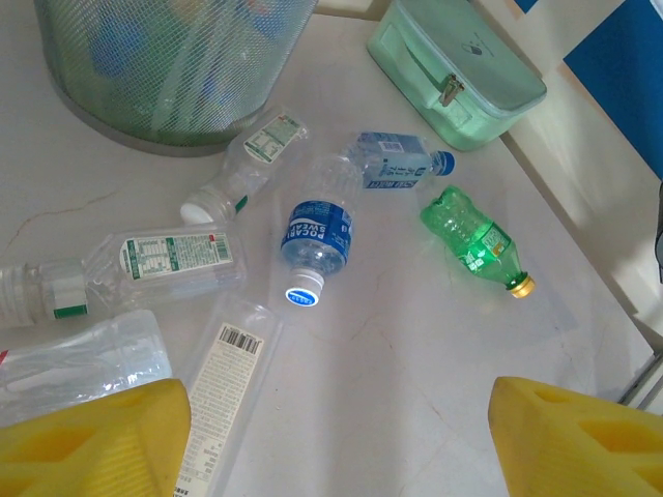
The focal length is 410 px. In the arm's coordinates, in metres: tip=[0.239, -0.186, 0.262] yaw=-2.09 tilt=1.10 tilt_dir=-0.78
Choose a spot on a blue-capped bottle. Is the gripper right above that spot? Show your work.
Blue-capped bottle: at (396, 164)
Spot straight below the gripper: (194, 471)
Gap right in the image ≈ 0.169 m
Gap up in the image ≈ 0.320 m
Image right, in the arm's axes = (cos(yaw), sin(yaw)) = (cos(-2.09), sin(-2.09)) = (-0.496, -0.868)
Image up, in the arm's axes = (-sin(yaw), cos(yaw)) = (0.868, -0.496)
Move = gap right × image right + gap up × image up = 0.169 × (-0.496, -0.868) + 0.320 × (0.868, -0.496) = (0.194, -0.305) m
New position = tip + move = (0.239, -0.186) + (0.194, -0.305) = (0.433, -0.491) m
Length of the move = √(0.194² + (-0.305)²) = 0.361 m
Lined up (within 0.02 m)? 0.361 ≥ 0.02, so no
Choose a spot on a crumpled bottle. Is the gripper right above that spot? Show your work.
Crumpled bottle: at (84, 357)
Spot straight below the gripper: (194, 471)
Gap right in the image ≈ -0.074 m
Gap up in the image ≈ 0.058 m
Image right, in the arm's axes = (cos(yaw), sin(yaw)) = (cos(-2.09), sin(-2.09)) = (-0.496, -0.868)
Image up, in the arm's axes = (-sin(yaw), cos(yaw)) = (0.868, -0.496)
Move = gap right × image right + gap up × image up = -0.074 × (-0.496, -0.868) + 0.058 × (0.868, -0.496) = (0.087, 0.035) m
New position = tip + move = (0.239, -0.186) + (0.087, 0.035) = (0.326, -0.151) m
Length of the move = √(0.087² + 0.035²) = 0.094 m
Lined up (within 0.02 m)? 0.094 ≥ 0.02, so no
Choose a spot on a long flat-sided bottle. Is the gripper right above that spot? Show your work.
Long flat-sided bottle: at (223, 379)
Spot straight below the gripper: (194, 471)
Gap right in the image ≈ 0.009 m
Gap up in the image ≈ 0.055 m
Image right, in the arm's axes = (cos(yaw), sin(yaw)) = (cos(-2.09), sin(-2.09)) = (-0.496, -0.868)
Image up, in the arm's axes = (-sin(yaw), cos(yaw)) = (0.868, -0.496)
Move = gap right × image right + gap up × image up = 0.009 × (-0.496, -0.868) + 0.055 × (0.868, -0.496) = (0.043, -0.035) m
New position = tip + move = (0.239, -0.186) + (0.043, -0.035) = (0.282, -0.221) m
Length of the move = √(0.043² + (-0.035)²) = 0.055 m
Lined up (within 0.02 m)? 0.055 ≥ 0.02, so no
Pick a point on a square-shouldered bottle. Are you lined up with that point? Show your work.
Square-shouldered bottle: at (155, 264)
Spot straight below the gripper: (194, 471)
Gap right in the image ≈ -0.050 m
Gap up in the image ≈ 0.126 m
Image right, in the arm's axes = (cos(yaw), sin(yaw)) = (cos(-2.09), sin(-2.09)) = (-0.496, -0.868)
Image up, in the arm's axes = (-sin(yaw), cos(yaw)) = (0.868, -0.496)
Move = gap right × image right + gap up × image up = -0.050 × (-0.496, -0.868) + 0.126 × (0.868, -0.496) = (0.134, -0.019) m
New position = tip + move = (0.239, -0.186) + (0.134, -0.019) = (0.373, -0.205) m
Length of the move = √(0.134² + (-0.019)²) = 0.135 m
Lined up (within 0.02 m)? 0.135 ≥ 0.02, so no
